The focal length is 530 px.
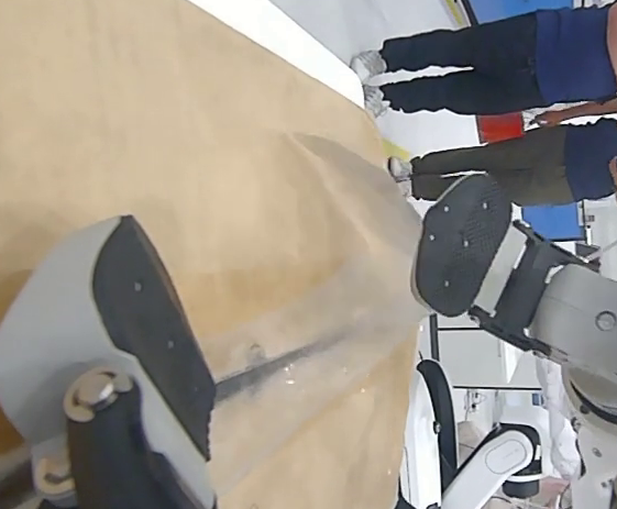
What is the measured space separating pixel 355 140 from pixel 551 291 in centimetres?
12.9

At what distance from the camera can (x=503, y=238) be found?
0.213 meters

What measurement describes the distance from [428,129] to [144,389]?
3302 millimetres

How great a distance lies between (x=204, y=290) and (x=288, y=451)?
7.6 centimetres

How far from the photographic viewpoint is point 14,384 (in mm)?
89

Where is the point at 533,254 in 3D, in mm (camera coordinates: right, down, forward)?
(98, 0, 218)

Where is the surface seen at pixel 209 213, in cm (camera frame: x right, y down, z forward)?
(-2.9, -1.2, 16.2)

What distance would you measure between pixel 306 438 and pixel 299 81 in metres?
0.149

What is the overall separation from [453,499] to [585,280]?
1.987 metres

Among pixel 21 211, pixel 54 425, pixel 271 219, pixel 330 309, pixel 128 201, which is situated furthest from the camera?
pixel 330 309

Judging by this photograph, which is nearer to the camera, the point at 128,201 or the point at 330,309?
the point at 128,201

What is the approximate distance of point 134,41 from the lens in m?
0.145

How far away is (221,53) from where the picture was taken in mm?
180

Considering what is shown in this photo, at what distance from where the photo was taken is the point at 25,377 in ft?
0.292

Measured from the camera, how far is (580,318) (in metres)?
0.208

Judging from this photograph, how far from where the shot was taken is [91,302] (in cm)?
9.1

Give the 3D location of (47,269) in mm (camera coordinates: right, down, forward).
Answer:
(-45, 3, 98)

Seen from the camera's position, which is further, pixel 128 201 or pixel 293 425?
pixel 293 425

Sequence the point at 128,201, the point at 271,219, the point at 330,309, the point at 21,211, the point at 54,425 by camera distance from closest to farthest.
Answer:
the point at 54,425, the point at 21,211, the point at 128,201, the point at 271,219, the point at 330,309

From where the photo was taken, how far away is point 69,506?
88mm

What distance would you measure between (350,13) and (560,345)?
2.376 metres

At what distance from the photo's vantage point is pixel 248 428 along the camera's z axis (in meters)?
0.172

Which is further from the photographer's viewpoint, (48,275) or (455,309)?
(455,309)
